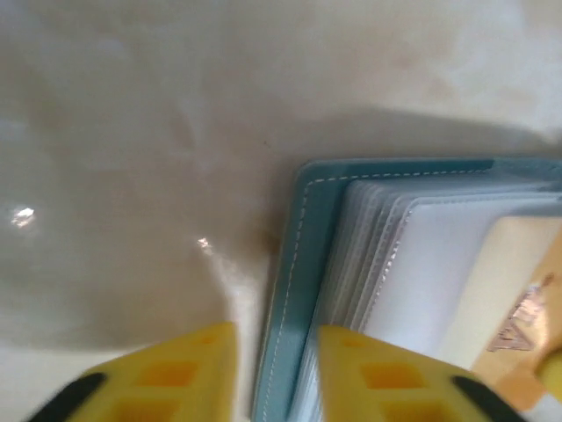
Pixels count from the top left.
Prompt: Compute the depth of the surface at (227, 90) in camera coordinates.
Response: 6.7 cm.

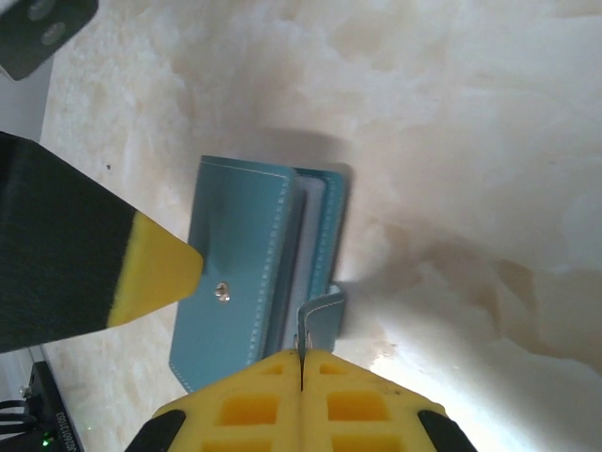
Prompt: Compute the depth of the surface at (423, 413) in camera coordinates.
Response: 6.2 cm.

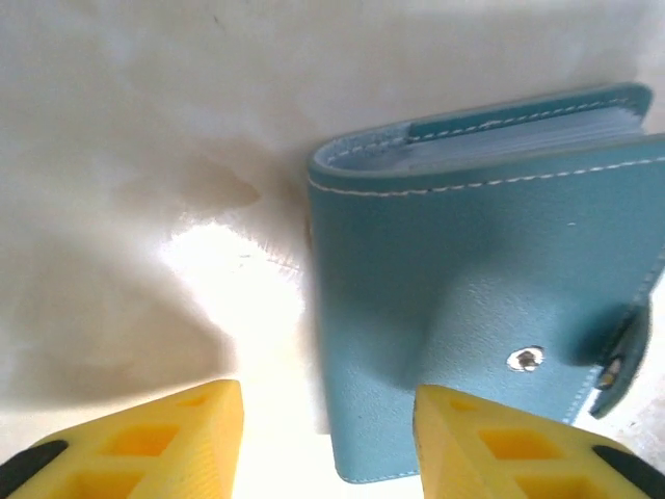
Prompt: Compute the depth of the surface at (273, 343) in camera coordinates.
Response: 10.0 cm.

